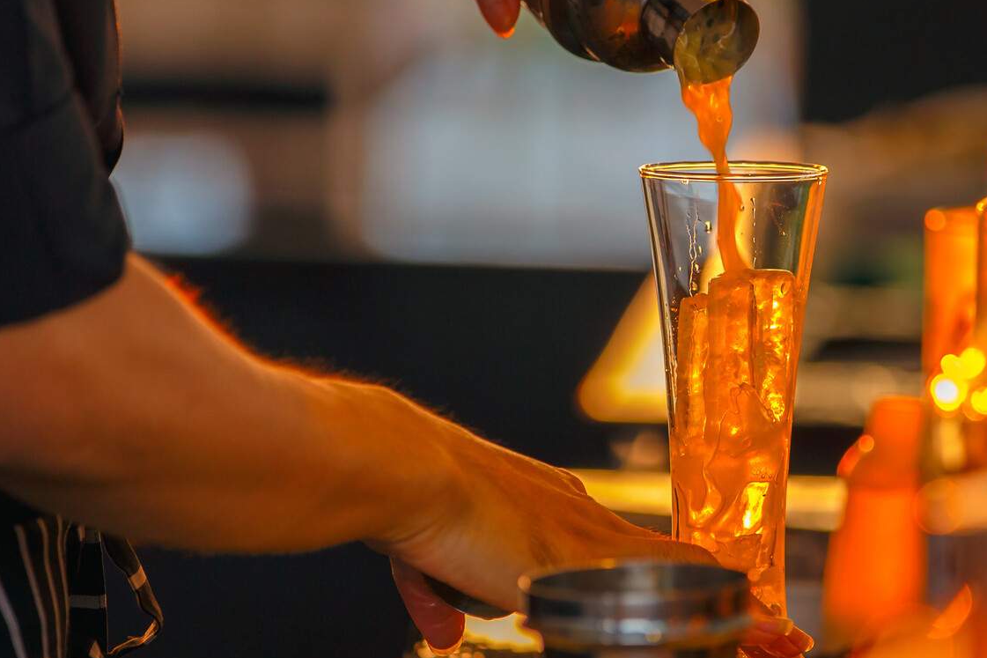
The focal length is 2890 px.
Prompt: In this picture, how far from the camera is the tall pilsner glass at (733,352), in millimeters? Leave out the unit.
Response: 1198

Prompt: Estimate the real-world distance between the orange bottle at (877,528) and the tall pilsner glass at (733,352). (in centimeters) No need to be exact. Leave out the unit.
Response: 28

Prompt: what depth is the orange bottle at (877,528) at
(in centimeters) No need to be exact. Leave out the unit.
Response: 145

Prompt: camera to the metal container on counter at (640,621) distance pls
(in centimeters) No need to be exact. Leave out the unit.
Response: 98

